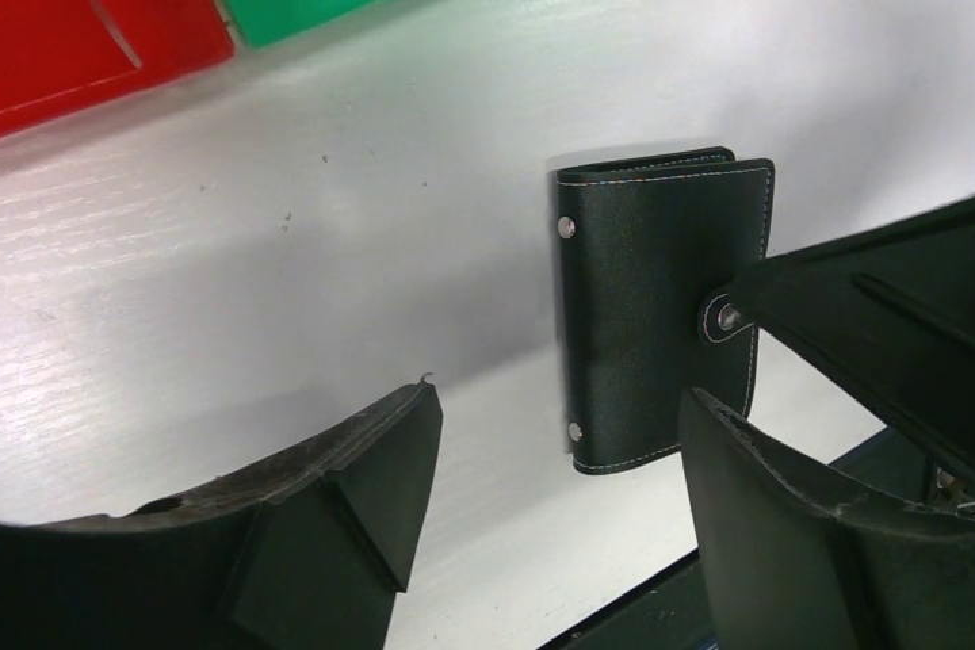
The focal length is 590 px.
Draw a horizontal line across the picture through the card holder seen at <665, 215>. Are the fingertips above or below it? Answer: below
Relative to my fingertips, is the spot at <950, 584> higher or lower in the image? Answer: lower
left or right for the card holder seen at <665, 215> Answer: right
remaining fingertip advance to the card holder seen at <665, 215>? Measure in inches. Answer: 2.4
